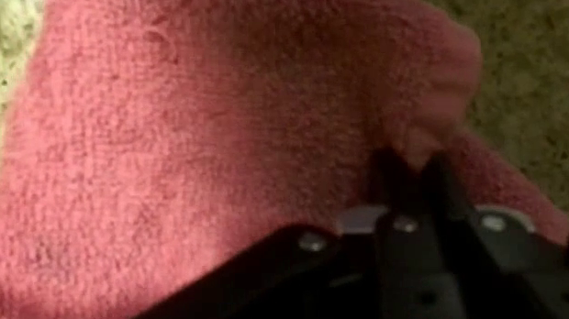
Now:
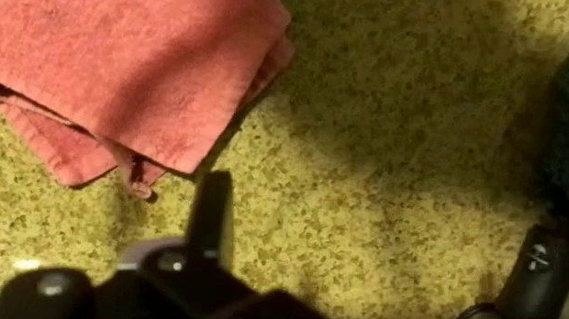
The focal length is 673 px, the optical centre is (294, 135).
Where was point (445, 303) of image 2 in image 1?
out of view
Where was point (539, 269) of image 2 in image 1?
out of view
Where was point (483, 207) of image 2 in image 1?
out of view
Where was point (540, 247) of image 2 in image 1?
out of view
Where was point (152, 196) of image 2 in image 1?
out of view
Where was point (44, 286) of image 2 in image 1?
on the gripper
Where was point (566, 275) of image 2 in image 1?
out of view
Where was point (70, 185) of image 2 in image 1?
out of view
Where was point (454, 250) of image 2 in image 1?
out of view
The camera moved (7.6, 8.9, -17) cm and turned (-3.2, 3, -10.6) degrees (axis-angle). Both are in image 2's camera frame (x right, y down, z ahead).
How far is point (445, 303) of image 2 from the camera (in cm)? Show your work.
Match in image 1: out of view, so can't triangulate
Depth ≈ 41.8 cm
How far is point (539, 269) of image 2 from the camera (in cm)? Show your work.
Match in image 1: out of view, so can't triangulate
Depth ≈ 38.9 cm
